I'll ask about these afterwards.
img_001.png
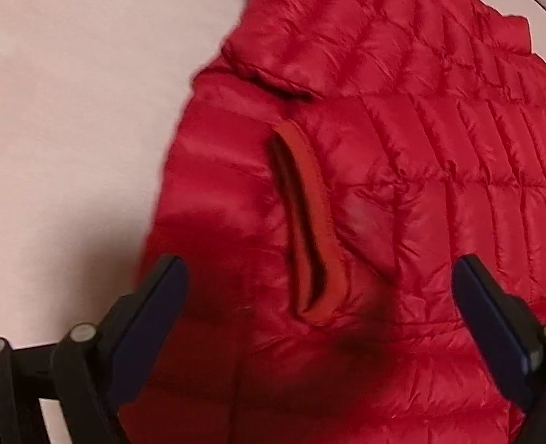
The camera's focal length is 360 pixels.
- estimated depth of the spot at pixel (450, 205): 16.6 centimeters
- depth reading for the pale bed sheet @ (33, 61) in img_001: 16.6 centimeters
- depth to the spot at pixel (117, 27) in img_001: 19.0 centimeters
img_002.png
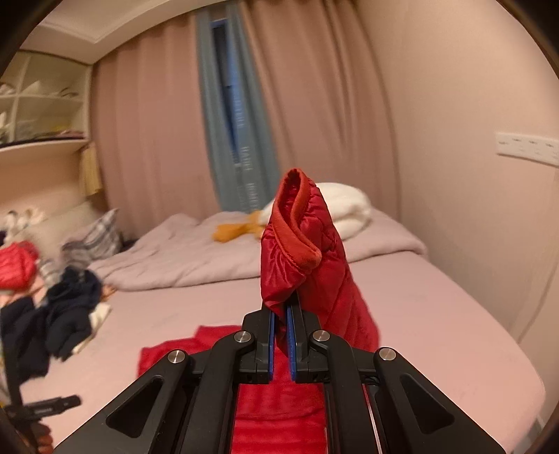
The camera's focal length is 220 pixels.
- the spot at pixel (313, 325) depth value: 8.2 centimeters
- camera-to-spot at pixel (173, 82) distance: 111.3 centimeters
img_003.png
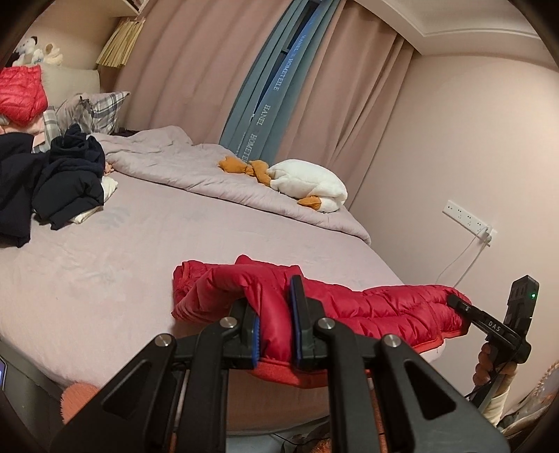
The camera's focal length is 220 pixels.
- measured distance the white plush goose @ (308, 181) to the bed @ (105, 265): 99.4 centimeters
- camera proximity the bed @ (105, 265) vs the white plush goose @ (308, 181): the bed
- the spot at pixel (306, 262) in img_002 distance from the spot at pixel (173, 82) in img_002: 172.4 centimeters
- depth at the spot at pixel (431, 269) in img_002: 59.7 centimeters
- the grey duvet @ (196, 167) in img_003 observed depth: 99.0 centimeters
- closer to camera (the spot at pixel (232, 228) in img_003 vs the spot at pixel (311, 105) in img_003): the spot at pixel (232, 228) in img_003
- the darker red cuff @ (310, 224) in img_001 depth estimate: 15.5 centimeters
